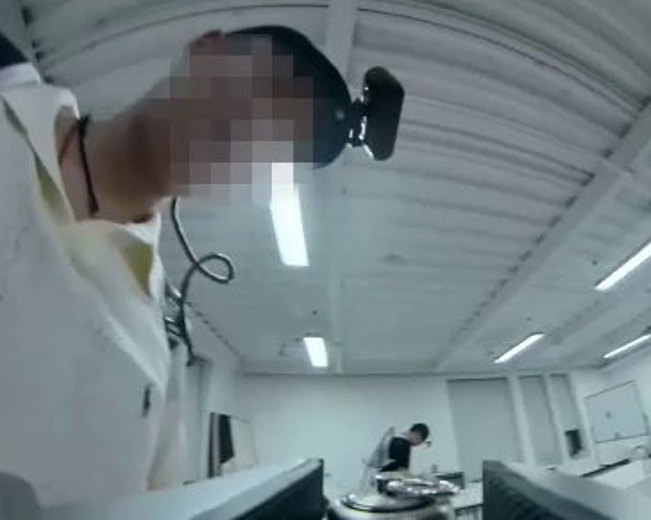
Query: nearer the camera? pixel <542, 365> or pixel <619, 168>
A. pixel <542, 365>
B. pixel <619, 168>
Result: B
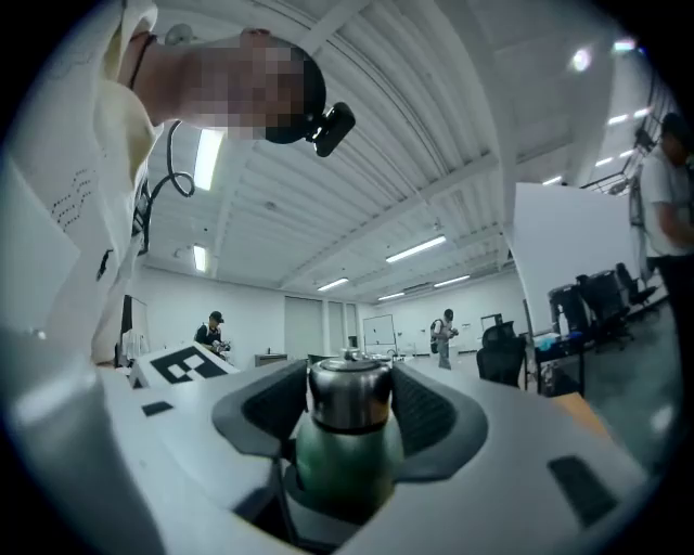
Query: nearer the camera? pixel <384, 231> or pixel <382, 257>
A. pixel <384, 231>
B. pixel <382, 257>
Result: A
